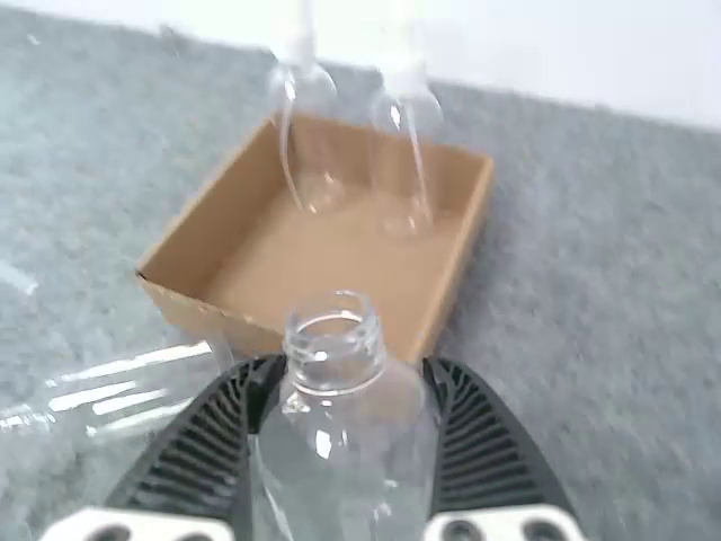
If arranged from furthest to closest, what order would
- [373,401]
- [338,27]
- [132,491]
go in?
[338,27] > [373,401] > [132,491]

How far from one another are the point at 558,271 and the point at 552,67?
0.582 feet

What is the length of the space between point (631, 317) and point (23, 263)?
1.292 feet

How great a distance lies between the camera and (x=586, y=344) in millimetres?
289

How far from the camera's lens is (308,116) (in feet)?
1.05

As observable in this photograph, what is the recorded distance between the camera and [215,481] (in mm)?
86

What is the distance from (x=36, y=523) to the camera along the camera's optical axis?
0.799 feet

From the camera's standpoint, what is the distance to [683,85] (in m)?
0.37

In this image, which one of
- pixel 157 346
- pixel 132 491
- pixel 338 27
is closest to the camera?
pixel 132 491

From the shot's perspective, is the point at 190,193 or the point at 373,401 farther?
the point at 190,193

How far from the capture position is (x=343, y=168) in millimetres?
353

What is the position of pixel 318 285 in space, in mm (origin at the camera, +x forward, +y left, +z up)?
(326, 34, -9)

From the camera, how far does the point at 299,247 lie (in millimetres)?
345

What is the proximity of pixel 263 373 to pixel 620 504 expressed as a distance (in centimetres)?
20.7

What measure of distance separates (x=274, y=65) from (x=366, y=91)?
10.4 centimetres

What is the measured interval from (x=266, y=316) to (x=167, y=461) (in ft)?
0.75

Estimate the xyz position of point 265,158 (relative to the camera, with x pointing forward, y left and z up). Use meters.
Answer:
(0.349, 0.073, 0.078)

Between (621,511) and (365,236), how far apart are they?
0.21m

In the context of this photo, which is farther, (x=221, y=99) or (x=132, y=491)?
(x=221, y=99)

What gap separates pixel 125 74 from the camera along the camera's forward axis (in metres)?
0.48

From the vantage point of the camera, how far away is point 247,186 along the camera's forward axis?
34.2cm

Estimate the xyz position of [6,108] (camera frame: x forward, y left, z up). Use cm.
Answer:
(45.8, 33.1, 14.7)
